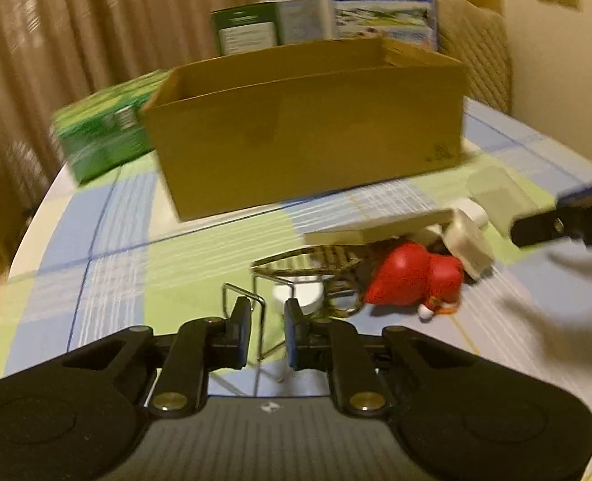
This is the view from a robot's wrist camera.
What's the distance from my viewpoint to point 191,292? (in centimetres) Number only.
26.8
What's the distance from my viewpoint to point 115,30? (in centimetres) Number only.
106.3
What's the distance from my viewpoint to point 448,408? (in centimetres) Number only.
5.7
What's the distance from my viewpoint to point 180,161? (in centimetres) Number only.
30.0
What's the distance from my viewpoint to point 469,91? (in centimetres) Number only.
79.3
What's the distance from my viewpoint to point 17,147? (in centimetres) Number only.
116.2
